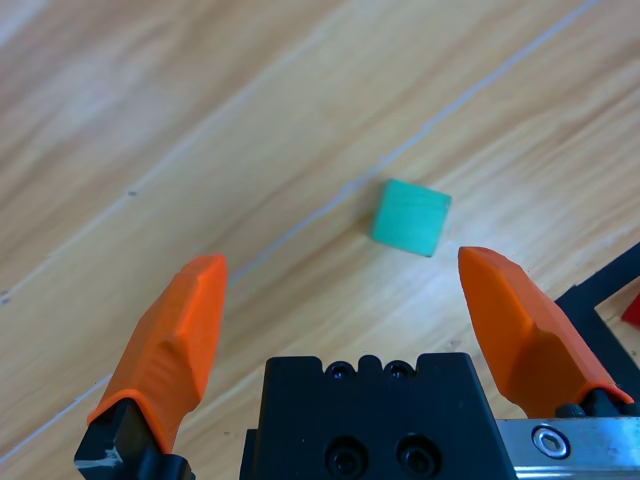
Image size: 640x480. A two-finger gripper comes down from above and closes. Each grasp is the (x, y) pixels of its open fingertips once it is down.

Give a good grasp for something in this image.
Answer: [[359, 204], [447, 231]]

